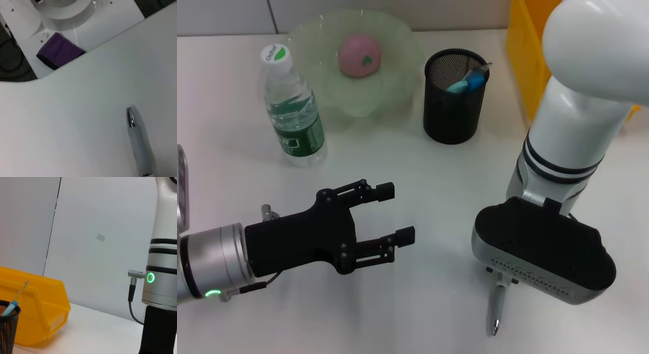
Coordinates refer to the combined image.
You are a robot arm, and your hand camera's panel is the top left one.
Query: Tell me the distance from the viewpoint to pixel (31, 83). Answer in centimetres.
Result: 20.0
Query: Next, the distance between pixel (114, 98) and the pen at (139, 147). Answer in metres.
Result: 0.046
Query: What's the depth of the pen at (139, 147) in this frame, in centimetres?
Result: 18.4
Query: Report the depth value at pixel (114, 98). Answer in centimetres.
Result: 19.6
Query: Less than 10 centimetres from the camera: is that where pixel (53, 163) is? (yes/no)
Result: No.
